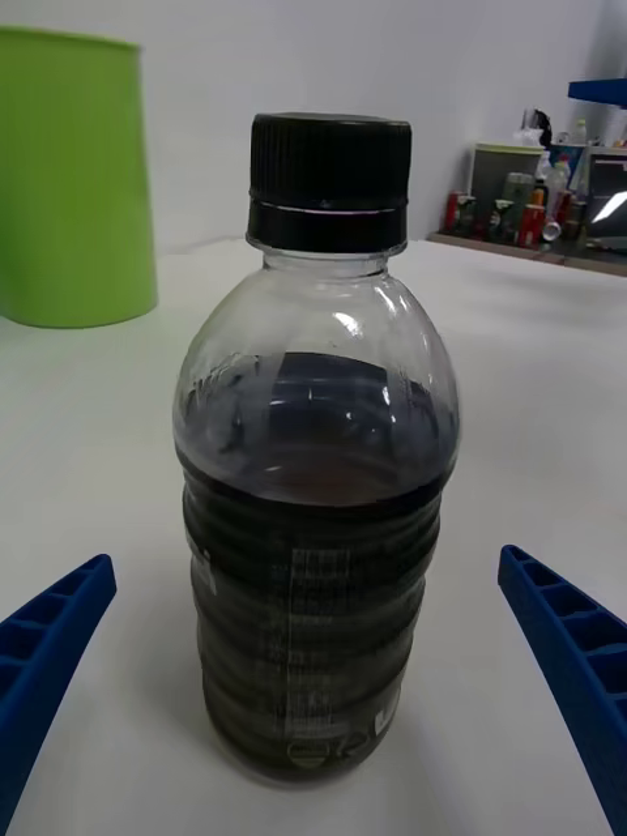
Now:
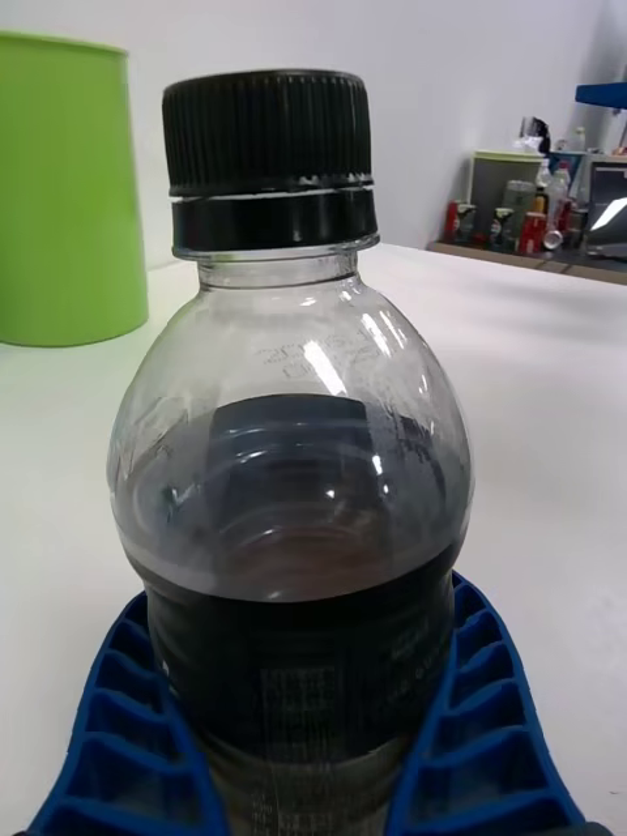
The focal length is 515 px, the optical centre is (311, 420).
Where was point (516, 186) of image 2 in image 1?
[516, 178]
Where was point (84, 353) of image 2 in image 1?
[97, 336]
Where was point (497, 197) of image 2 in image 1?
[497, 189]
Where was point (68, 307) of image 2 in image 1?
[82, 291]
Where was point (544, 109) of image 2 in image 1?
[545, 101]
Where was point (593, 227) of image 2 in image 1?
[594, 220]
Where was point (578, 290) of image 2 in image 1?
[574, 280]
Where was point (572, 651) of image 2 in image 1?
hidden
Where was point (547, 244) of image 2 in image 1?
[546, 236]
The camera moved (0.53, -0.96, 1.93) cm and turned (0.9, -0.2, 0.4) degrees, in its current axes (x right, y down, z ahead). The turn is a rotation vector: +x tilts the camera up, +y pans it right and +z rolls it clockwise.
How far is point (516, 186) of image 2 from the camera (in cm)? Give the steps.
Match in image 1: (516, 178)
Lens distortion: small
With the camera's turn undone = (516, 178) rotated by (-0.9, 0.2, -0.4) degrees = (515, 186)
Shift in x = 515 - 516 = -1 px, too small to triangulate
Depth by eye ≈ 150.2 cm
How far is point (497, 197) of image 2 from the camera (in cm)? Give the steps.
Match in image 1: (497, 189)
Lens distortion: small
With the camera's turn undone = (497, 189) rotated by (-0.9, 0.2, -0.4) degrees = (496, 197)
Shift in x = 496 - 497 = -1 px, too small to triangulate
Depth by eye ≈ 155.6 cm
